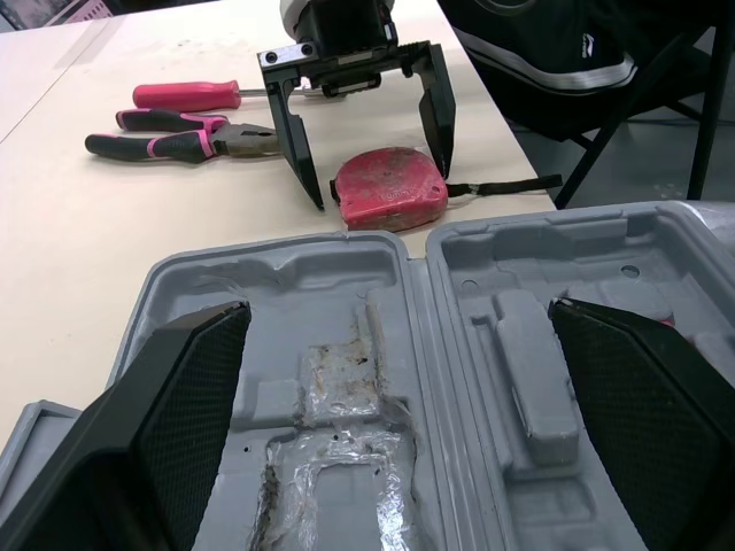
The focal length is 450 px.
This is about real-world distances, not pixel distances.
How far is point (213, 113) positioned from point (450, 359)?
302mm

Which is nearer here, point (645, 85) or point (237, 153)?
point (237, 153)

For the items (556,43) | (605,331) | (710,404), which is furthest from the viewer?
(556,43)

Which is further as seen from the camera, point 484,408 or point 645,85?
point 645,85

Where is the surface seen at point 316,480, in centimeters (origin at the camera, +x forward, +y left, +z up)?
(14.8, 1.5, -6.6)

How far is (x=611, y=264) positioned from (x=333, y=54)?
172 mm

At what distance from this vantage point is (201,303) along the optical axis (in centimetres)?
20.9

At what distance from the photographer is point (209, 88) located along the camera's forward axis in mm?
358

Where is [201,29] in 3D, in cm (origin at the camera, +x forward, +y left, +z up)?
(51.5, 18.5, 28.8)

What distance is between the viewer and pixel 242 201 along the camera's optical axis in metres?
0.270

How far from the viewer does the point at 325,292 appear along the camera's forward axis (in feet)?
0.666

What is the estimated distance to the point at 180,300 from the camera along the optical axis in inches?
8.19

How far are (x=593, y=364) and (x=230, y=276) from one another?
0.168m

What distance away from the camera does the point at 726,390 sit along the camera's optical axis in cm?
6.2

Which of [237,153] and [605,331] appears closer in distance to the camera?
[605,331]

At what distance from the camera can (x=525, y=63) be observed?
76.6 centimetres

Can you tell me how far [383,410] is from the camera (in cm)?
16.0

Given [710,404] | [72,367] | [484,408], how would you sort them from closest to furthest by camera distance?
[710,404], [484,408], [72,367]

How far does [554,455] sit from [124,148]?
0.324 metres

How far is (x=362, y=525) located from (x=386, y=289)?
0.089 meters

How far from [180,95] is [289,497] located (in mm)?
329

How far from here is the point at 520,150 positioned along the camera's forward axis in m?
0.274

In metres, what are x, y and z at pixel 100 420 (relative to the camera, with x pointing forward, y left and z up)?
(0.059, 0.034, -0.019)
